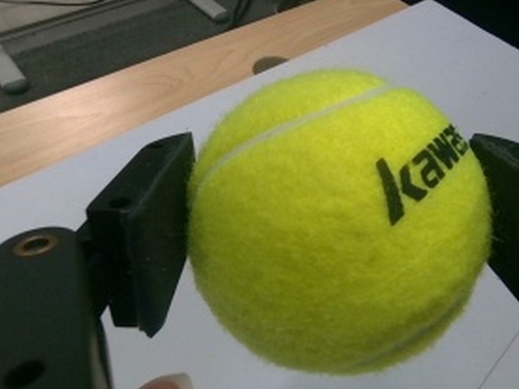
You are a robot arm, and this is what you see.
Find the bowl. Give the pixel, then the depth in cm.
not found
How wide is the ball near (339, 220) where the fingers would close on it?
6.7 cm
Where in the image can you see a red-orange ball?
no red-orange ball in this image
